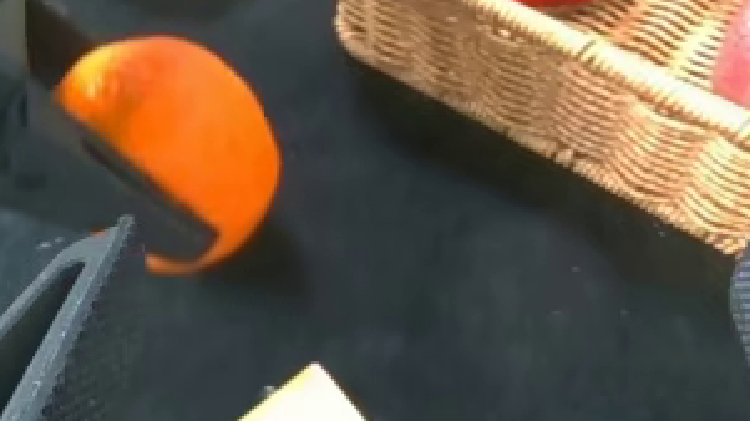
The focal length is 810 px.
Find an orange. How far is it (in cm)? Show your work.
Pixel: (148, 90)
Opposite edges: (126, 41), (237, 247)
Apparent size = sqrt((237 - 126)^2 + (247 - 41)^2) = 234 px
Actual size: about 7.3 cm
Depth = focal length * actual size / apparent size = 810 * 7.3 / 234 = 25.3 cm
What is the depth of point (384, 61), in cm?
34.7
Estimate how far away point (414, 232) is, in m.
0.314
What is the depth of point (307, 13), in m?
0.376
